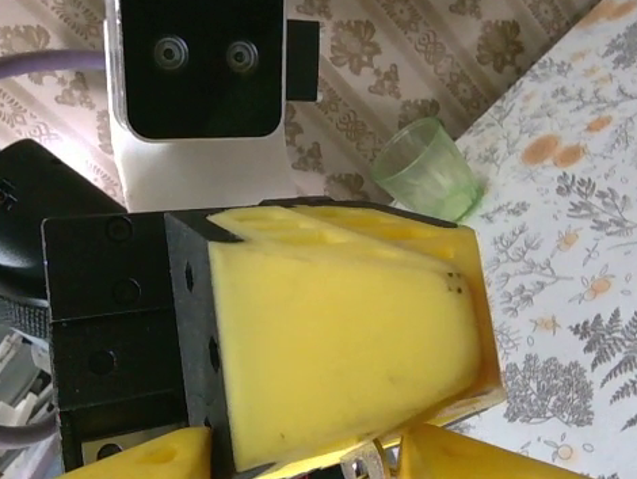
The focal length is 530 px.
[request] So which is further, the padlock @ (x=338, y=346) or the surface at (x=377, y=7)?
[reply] the surface at (x=377, y=7)
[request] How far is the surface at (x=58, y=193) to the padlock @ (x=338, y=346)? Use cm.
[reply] 15.9 centimeters
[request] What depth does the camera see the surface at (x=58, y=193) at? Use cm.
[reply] 19.2 centimeters
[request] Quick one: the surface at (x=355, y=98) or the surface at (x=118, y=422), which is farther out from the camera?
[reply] the surface at (x=355, y=98)
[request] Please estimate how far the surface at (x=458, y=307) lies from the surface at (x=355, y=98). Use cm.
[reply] 66.0 centimeters
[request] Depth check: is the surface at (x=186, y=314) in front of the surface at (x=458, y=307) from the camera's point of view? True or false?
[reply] false
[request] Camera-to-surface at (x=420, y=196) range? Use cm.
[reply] 51.1 centimeters
